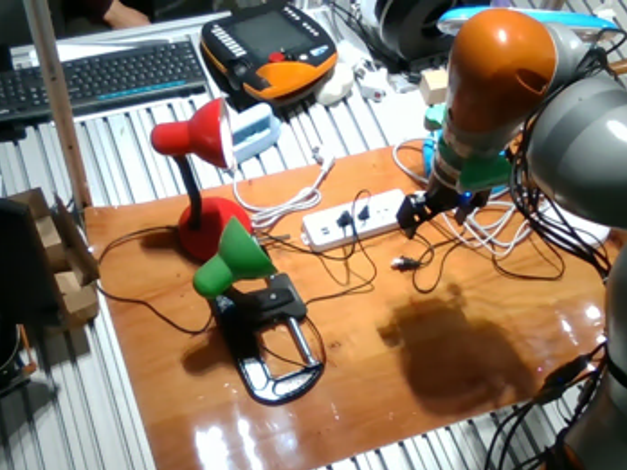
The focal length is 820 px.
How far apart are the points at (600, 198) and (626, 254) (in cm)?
12.2
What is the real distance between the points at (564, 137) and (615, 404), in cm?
28.4
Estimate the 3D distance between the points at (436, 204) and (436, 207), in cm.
0.6
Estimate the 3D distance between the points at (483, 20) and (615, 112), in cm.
21.6
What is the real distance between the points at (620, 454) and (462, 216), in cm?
55.4
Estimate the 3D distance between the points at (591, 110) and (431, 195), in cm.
40.0
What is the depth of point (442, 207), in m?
1.244
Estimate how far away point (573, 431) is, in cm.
93.8
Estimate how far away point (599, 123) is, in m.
0.827
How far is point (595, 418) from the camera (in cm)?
90.0
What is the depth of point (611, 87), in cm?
86.5
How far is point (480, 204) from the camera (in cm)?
129.2
